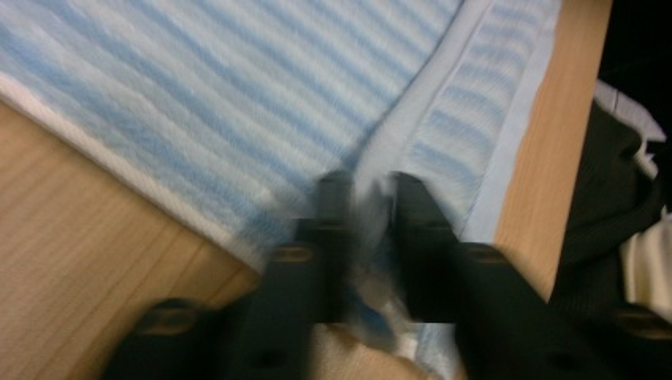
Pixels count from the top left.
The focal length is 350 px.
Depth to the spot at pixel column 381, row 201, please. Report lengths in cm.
12.0 centimeters.
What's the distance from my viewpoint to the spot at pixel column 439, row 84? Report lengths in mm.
167 millimeters.
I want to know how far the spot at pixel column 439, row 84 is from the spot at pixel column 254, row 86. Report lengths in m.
0.089 meters.
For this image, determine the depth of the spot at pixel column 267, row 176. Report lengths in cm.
11.7 centimeters.
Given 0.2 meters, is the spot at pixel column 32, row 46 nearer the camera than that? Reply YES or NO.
YES.
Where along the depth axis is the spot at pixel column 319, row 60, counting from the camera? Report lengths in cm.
14.9 centimeters.
